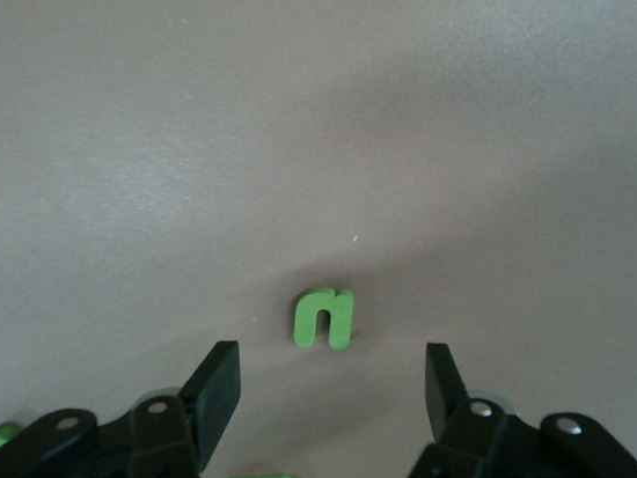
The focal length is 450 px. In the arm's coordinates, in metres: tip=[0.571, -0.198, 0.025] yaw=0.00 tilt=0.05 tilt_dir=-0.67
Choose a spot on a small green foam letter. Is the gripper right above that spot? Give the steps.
Small green foam letter: at (341, 318)
Going straight down, the gripper lands at: (332, 349)
Offset right in the image ~ 0.004 m
Offset up in the image ~ 0.013 m
Image right, in the arm's axes = (cos(yaw), sin(yaw)) = (cos(0.00), sin(0.00)) = (1.000, 0.000)
Image up, in the arm's axes = (-sin(yaw), cos(yaw)) = (0.000, 1.000)
Move = offset right * image right + offset up * image up = 0.004 * (1.000, 0.000) + 0.013 * (0.000, 1.000) = (0.004, 0.013) m
New position = tip + move = (0.571, -0.198) + (0.004, 0.013) = (0.575, -0.185) m
Distance to move = sqrt(0.004**2 + 0.013**2) = 0.014 m
Lined up (within 0.02 m)? 0.014 < 0.02, so yes
